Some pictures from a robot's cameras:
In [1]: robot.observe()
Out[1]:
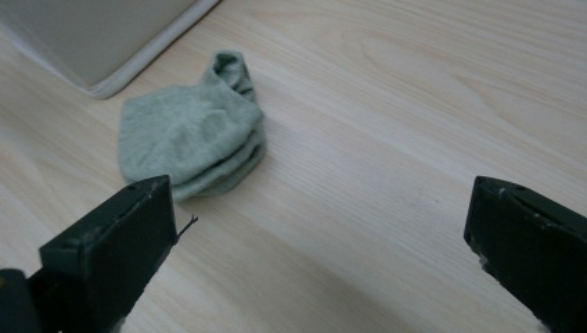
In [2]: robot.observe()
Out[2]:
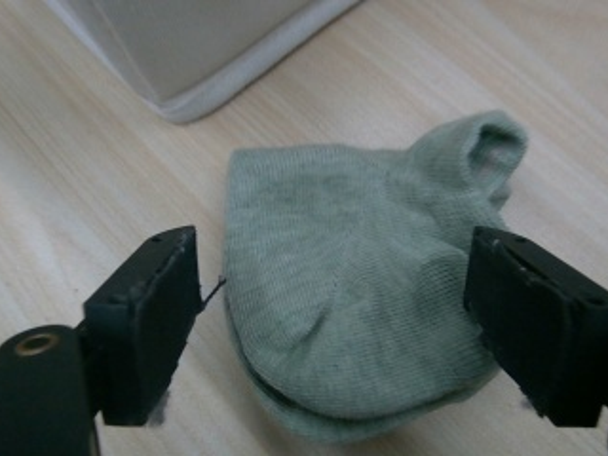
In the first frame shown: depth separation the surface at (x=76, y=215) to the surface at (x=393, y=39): 4.0 centimeters
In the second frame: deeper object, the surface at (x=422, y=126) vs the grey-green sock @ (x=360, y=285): The surface at (x=422, y=126)
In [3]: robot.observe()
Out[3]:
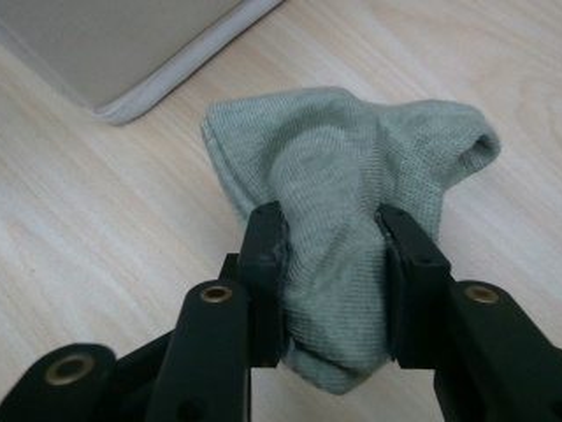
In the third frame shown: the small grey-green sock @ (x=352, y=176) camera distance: 9.2 centimeters
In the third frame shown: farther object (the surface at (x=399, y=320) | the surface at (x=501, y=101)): The surface at (x=501, y=101)
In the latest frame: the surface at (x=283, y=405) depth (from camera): 13.7 centimeters
